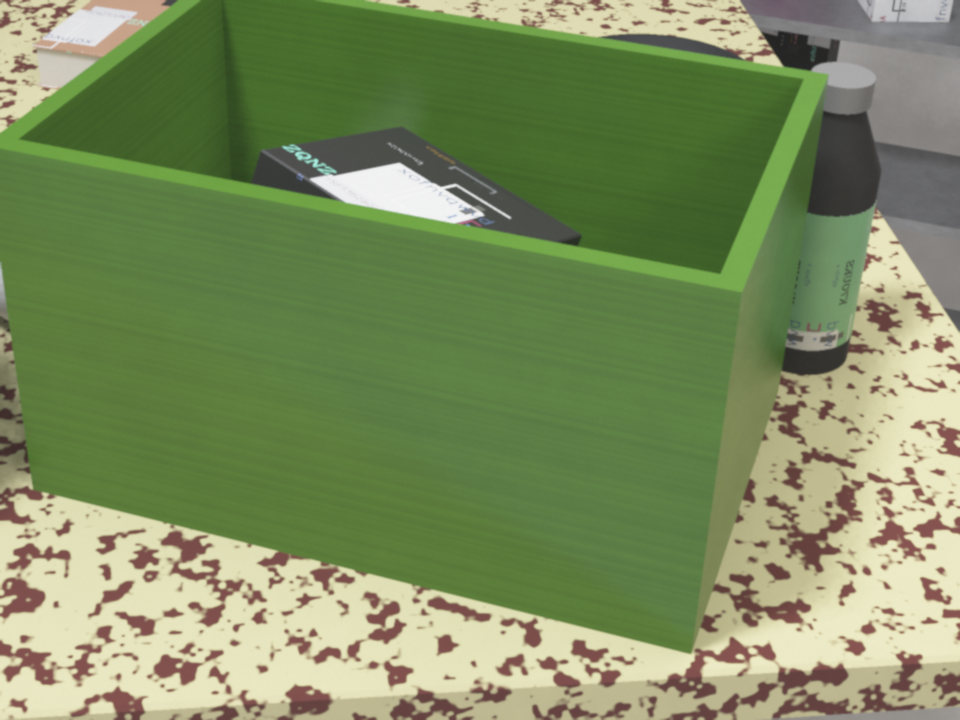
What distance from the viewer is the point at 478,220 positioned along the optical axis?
0.72 meters

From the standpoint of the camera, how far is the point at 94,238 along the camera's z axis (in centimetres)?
65.9

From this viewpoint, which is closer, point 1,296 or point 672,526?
point 672,526

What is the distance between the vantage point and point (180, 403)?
0.69 metres

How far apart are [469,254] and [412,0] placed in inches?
26.98

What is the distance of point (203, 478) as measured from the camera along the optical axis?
708mm

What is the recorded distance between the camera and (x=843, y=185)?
786mm

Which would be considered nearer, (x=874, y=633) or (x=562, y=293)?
(x=562, y=293)

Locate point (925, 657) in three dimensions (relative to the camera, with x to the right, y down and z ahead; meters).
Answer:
(0.180, 0.120, 0.675)

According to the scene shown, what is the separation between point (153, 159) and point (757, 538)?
324mm

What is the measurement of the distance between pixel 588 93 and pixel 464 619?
250 millimetres

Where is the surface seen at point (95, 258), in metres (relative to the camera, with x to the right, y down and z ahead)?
(-0.153, -0.040, 0.664)

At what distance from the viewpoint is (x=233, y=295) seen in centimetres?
65.1

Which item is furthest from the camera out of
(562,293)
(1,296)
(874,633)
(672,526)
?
(1,296)

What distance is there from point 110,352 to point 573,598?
0.704 feet

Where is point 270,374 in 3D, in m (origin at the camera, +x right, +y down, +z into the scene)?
(-0.083, 0.006, 0.666)

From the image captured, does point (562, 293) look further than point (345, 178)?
No

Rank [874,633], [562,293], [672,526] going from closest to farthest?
1. [562,293]
2. [672,526]
3. [874,633]

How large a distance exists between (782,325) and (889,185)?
1211 millimetres

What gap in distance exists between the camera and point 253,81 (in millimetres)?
824

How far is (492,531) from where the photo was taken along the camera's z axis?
2.203 feet

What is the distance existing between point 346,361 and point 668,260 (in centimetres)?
21.3

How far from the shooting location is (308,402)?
2.189 ft
